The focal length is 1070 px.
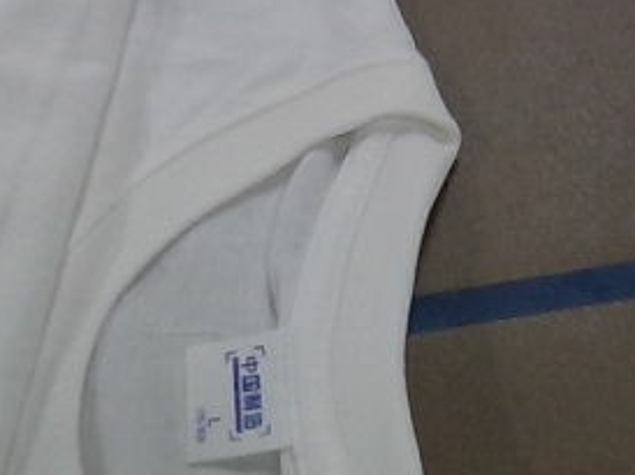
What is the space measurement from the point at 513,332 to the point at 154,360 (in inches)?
3.40

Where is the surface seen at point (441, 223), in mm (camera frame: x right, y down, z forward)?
(31, -3, 269)

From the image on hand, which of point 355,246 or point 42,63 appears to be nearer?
point 355,246

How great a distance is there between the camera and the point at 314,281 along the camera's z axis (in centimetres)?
25.4

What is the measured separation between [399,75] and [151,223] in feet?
0.246

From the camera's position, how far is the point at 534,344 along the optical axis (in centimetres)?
24.9

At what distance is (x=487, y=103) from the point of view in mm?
289

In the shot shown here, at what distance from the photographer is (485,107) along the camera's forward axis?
0.288 meters

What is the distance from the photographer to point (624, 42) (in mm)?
295

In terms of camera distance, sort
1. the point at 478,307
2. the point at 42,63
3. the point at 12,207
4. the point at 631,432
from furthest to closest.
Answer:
the point at 42,63 > the point at 12,207 > the point at 478,307 > the point at 631,432

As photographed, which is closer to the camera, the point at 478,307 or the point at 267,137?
the point at 478,307

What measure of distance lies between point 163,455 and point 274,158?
0.081 m

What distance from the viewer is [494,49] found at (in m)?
0.299

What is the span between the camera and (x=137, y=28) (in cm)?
31.0

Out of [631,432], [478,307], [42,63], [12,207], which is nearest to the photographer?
[631,432]

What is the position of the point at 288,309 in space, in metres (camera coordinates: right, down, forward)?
(-0.007, 0.017, 0.255)

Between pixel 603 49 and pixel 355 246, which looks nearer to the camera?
pixel 355 246

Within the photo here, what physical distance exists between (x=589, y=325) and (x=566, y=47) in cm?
8.6

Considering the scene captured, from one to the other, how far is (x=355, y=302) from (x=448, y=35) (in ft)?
0.306

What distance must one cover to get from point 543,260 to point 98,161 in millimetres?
118

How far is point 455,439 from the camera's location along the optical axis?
0.237 m

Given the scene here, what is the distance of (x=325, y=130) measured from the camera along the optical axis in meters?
0.280

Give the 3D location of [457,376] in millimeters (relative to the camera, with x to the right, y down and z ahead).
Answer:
(32, 32, 246)
